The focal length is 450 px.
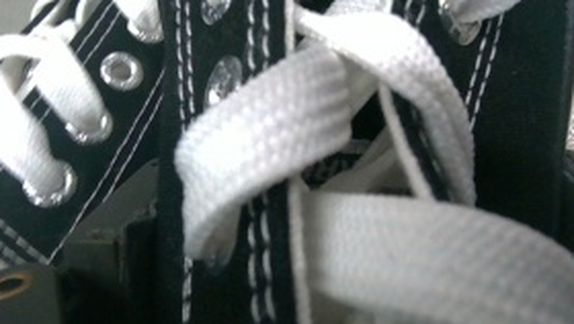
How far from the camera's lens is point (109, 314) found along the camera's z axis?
0.222 ft

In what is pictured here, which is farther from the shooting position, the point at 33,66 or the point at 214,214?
the point at 33,66

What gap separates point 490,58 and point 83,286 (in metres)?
0.071

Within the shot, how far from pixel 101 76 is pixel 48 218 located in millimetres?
38

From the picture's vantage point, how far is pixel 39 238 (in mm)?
94

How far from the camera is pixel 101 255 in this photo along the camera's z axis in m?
0.065

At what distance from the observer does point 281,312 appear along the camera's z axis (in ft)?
0.177

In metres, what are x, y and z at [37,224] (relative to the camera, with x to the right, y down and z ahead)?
(-0.051, 0.013, 0.098)

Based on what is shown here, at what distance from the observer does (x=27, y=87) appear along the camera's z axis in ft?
0.356

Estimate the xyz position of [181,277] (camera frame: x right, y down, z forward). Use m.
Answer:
(-0.014, 0.016, 0.063)

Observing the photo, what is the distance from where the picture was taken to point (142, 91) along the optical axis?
119mm

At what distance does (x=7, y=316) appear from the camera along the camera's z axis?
58 mm

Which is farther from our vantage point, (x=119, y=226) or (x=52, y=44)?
(x=52, y=44)

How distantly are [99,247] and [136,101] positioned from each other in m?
0.061

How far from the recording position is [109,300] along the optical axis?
0.220ft

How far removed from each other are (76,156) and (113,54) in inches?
1.15

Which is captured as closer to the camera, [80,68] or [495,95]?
[495,95]

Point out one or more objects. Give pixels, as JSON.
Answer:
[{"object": "black canvas sneaker", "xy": [335, 156]}]
